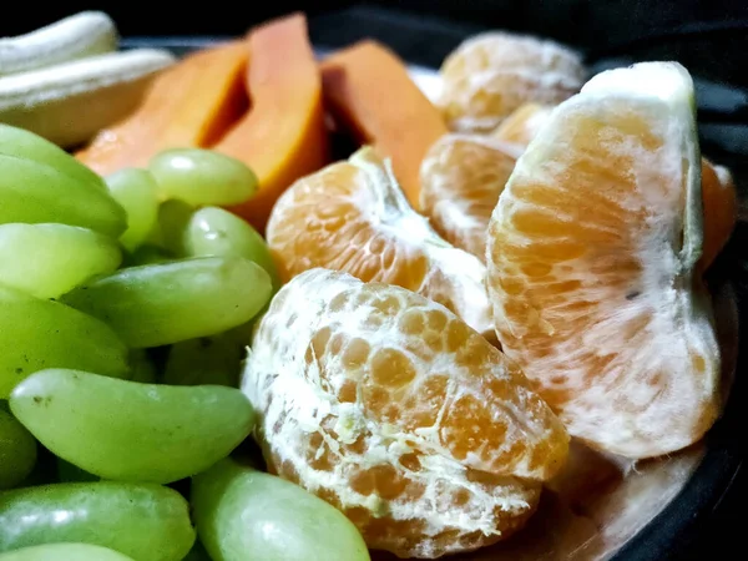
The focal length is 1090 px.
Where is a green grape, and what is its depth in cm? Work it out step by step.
Position in the image: (132, 424)
Endpoints: (10, 407), (247, 434)
Apparent span = √((247 − 10)² + (434 − 407)²) = 239 px
Physical span ≈ 2.7 cm
Depth = focal length × physical span ÷ apparent span = 1090 × 2.7 ÷ 239 = 12.3 cm
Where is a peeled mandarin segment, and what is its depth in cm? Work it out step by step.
Position in the image: (611, 264)
Endpoints: (604, 74), (622, 455)
Apparent span = √((622 − 604)² + (455 − 74)²) = 381 px
Physical span ≈ 4.5 cm
Depth = focal length × physical span ÷ apparent span = 1090 × 4.5 ÷ 381 = 12.9 cm
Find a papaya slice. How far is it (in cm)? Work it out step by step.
Position in the image: (279, 116)
Endpoints: (262, 231), (292, 14)
Apparent span = √((292 − 262)² + (231 − 14)²) = 219 px
Physical span ≈ 4.3 cm
Depth = focal length × physical span ÷ apparent span = 1090 × 4.3 ÷ 219 = 21.4 cm
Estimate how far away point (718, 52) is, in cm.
16.5
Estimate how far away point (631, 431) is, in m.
0.133
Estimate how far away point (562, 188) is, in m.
0.125
